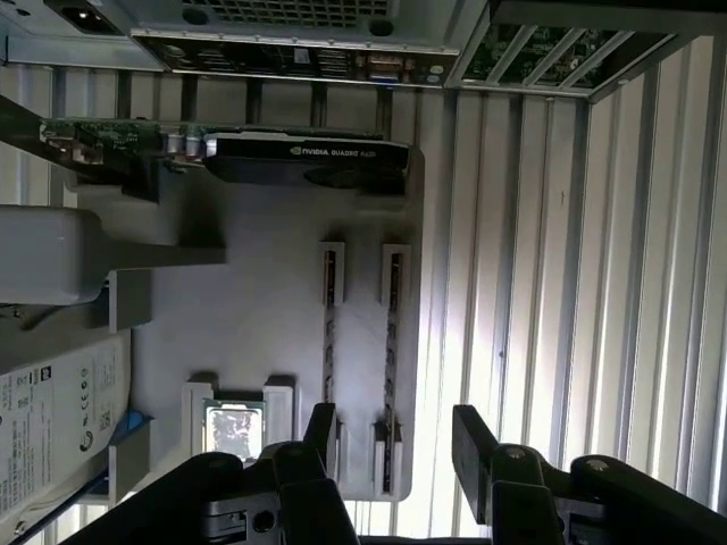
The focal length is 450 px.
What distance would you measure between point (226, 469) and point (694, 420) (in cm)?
30.2

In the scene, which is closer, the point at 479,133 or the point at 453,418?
the point at 453,418

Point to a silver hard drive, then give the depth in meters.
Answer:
(51,420), 0.202 meters

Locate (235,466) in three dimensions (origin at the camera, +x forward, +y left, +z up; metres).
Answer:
(0.100, 0.029, -0.042)

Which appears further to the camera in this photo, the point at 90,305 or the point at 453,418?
the point at 90,305

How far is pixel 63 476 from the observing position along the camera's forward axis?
21.1 cm

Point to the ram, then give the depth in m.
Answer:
(391, 362), 0.269 m

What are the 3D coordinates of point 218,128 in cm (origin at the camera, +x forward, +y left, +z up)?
(18.9, 6.2, 6.3)

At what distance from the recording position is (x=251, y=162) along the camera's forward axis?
19.2 centimetres

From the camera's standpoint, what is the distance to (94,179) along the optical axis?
22.7 cm

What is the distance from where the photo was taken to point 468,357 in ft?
0.901

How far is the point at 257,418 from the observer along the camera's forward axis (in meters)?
0.259

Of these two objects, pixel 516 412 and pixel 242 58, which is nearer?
pixel 242 58

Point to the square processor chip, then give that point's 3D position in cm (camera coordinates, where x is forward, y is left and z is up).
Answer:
(234, 429), at (25.9, 7.5, -8.8)

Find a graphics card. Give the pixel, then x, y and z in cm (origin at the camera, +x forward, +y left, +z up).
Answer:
(306, 159), at (19.0, 2.5, 5.0)

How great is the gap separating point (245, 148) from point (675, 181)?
0.828 feet

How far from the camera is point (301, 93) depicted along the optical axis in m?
0.265

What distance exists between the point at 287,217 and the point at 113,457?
16.0 centimetres

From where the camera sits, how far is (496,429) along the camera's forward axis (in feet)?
0.913

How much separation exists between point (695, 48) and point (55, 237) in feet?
1.121

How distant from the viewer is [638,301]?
274mm
